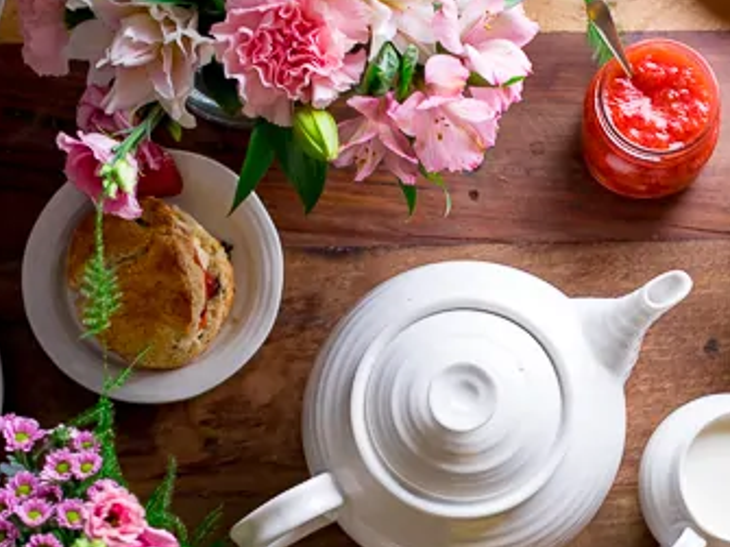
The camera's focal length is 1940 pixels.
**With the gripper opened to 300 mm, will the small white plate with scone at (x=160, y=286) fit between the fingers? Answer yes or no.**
yes

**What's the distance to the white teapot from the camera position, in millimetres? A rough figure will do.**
830 mm

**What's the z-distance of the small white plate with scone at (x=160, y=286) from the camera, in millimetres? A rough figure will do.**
932 mm

